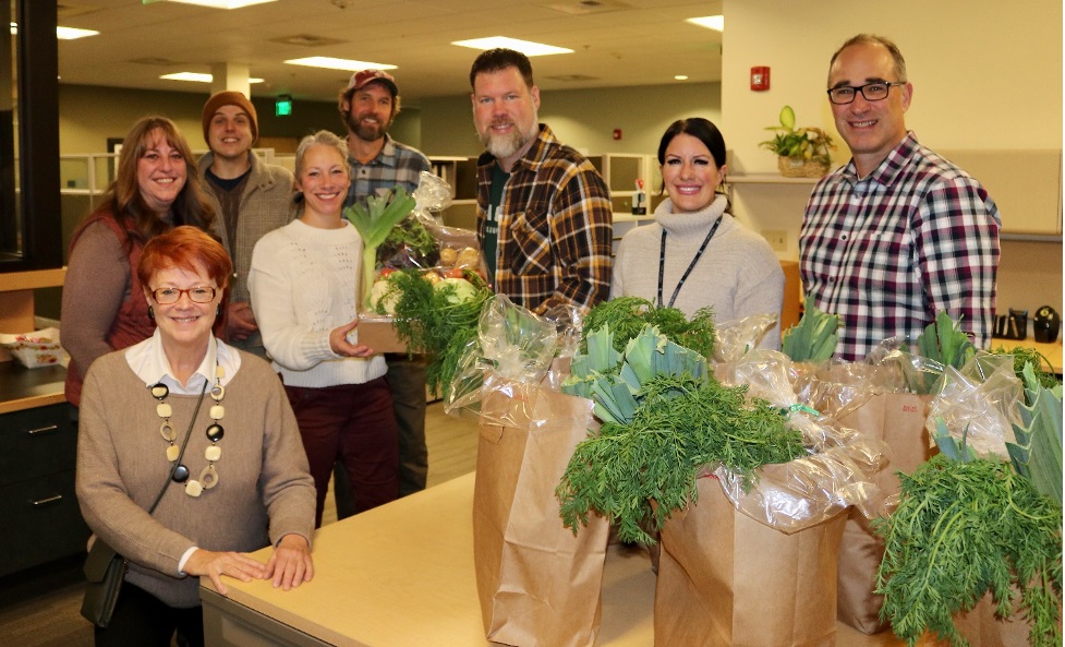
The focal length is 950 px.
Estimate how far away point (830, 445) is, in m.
1.13
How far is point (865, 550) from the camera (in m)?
1.37
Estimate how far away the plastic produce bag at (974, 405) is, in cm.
115.5
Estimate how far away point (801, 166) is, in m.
4.89
